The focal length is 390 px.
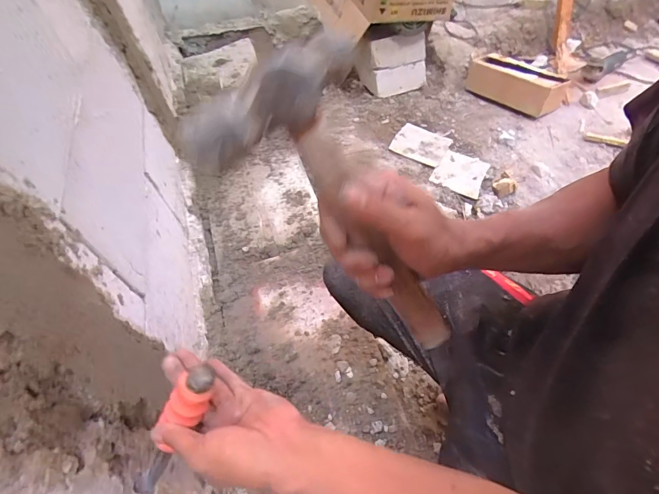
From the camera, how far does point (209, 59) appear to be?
174.8 centimetres

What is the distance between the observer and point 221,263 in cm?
99.2

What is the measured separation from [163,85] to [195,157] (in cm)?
33.7

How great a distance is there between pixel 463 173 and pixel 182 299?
2.854ft

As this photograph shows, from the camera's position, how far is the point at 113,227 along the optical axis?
0.605 metres

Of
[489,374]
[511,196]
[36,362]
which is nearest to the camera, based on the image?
[36,362]

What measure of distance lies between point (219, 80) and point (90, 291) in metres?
1.283

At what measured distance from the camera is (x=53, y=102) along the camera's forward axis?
1.884 feet

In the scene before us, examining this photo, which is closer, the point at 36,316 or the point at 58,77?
the point at 36,316

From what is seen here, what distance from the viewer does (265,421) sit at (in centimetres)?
32.8

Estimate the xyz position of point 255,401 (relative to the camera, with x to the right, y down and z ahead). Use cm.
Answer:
(-6.9, 14.6, 36.1)

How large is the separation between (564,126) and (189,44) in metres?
1.631

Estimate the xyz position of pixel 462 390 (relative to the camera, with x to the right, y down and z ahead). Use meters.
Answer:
(0.170, 0.183, 0.471)

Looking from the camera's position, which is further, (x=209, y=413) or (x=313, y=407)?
(x=313, y=407)

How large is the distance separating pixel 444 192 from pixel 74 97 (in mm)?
885

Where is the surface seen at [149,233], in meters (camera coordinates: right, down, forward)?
(-0.338, -0.023, 0.758)

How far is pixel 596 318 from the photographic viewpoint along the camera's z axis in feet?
0.817

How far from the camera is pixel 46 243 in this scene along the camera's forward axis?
40.5cm

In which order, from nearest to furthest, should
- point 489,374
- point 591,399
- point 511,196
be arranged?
point 591,399
point 489,374
point 511,196

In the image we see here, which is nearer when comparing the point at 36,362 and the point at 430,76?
the point at 36,362

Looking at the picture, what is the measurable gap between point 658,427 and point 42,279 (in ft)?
1.599

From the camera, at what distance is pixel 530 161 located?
1184 millimetres

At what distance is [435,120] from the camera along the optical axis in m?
1.337
